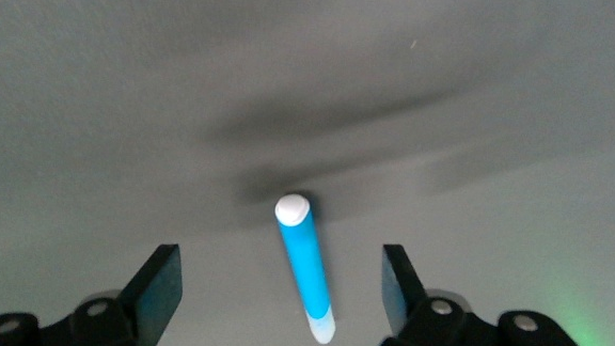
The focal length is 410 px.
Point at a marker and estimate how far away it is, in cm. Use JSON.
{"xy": [293, 208], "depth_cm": 16.9}
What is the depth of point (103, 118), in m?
0.146
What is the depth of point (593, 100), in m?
0.157
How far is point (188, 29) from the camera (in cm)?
12.8
